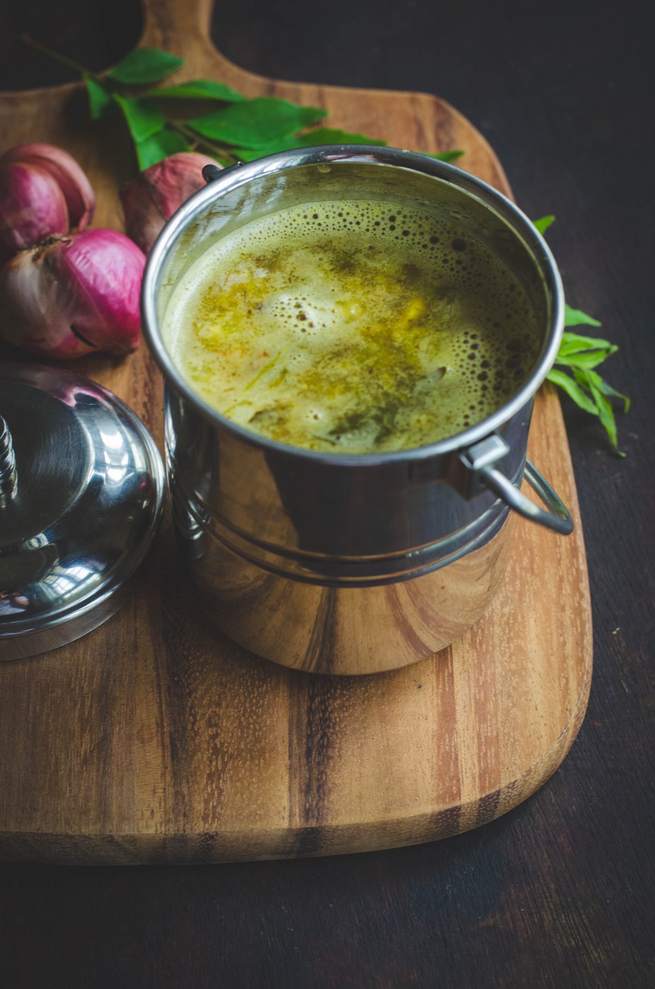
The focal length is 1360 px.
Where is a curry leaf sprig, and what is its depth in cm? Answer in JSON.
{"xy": [201, 114], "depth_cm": 52.0}
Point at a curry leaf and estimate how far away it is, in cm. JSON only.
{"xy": [305, 142], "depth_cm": 49.7}
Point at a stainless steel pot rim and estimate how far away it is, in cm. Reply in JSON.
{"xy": [376, 159], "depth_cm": 37.8}
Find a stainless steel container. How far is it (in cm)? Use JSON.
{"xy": [348, 509], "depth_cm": 32.5}
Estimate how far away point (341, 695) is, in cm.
39.1
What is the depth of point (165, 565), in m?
0.414
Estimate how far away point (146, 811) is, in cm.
37.1
